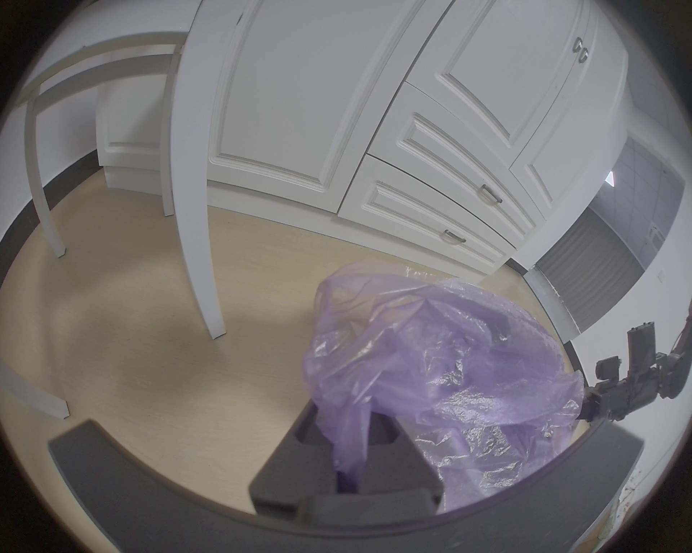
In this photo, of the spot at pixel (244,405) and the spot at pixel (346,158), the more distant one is the spot at pixel (346,158).
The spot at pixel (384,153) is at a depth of 15.0 inches.
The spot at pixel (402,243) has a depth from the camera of 23.9 inches.
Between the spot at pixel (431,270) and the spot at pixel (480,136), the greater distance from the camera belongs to the spot at pixel (431,270).
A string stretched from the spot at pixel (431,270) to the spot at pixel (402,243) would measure 8.2 inches.
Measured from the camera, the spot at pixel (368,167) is 16.0 inches away.
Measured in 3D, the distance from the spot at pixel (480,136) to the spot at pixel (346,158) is 13.8 inches.
